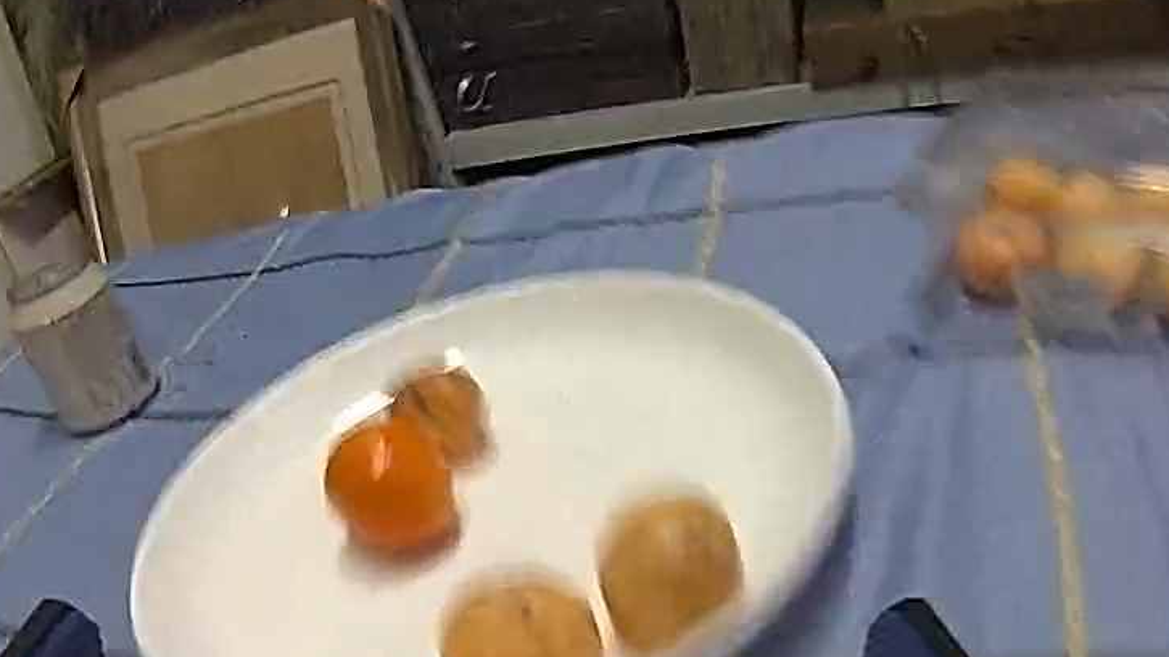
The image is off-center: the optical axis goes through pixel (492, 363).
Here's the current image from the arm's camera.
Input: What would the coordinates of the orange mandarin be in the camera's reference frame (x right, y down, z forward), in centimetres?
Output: -3.1, 4.9, 34.1
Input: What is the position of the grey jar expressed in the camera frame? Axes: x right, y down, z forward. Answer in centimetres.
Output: -22.2, -0.3, 51.2
